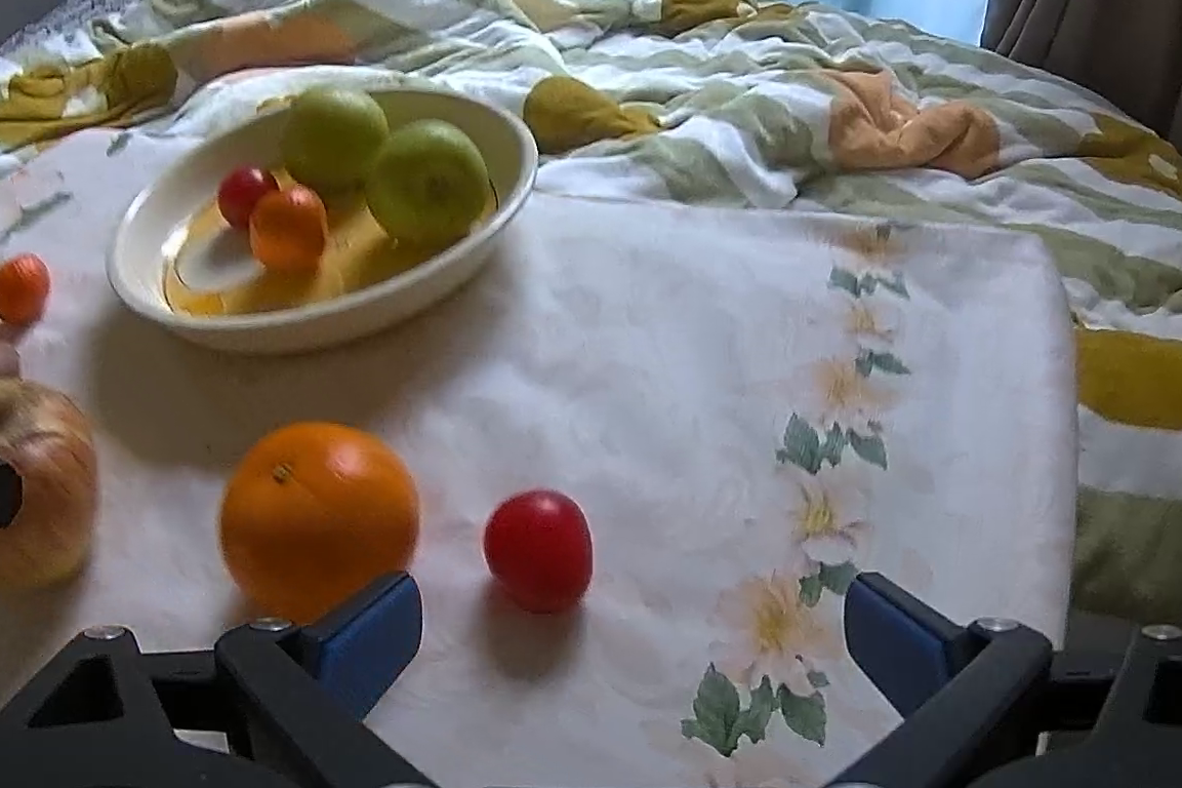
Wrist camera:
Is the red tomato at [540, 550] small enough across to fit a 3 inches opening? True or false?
true
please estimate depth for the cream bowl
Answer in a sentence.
The cream bowl lies at roughly 11.1 inches from the camera.
